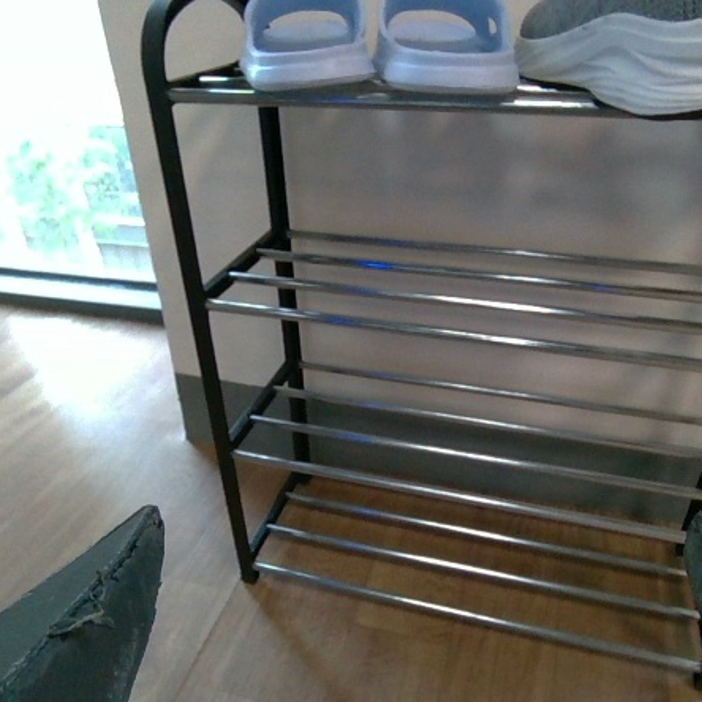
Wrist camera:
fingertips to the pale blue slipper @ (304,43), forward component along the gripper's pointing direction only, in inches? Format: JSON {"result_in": 17.2}
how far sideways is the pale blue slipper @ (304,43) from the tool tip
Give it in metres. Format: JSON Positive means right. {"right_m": -0.059}
